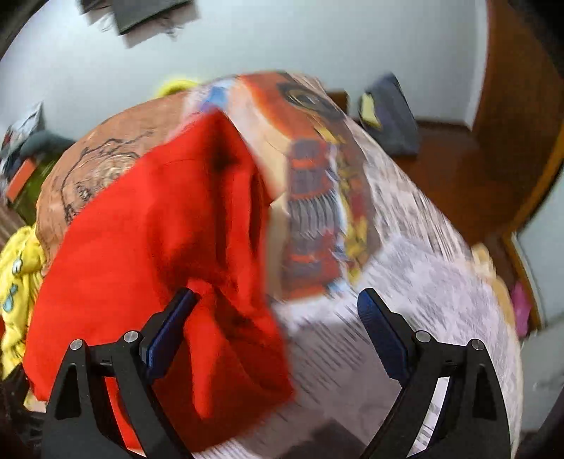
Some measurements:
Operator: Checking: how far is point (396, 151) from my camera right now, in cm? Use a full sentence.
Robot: In camera coordinates, point (396, 151) has a depth of 95.8 centimetres.
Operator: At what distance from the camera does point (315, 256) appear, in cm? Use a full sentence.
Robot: Point (315, 256) sits 19.2 centimetres from the camera.
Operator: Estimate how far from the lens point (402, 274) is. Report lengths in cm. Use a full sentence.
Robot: Point (402, 274) is at a depth of 15.7 centimetres.
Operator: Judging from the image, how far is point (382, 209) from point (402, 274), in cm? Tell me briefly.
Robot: Straight-line distance, point (382, 209) to point (402, 274): 9.4 centimetres.
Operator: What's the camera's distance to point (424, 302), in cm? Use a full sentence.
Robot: Point (424, 302) has a depth from the camera of 13.2 centimetres.
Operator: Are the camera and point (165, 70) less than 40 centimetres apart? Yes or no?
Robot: No.
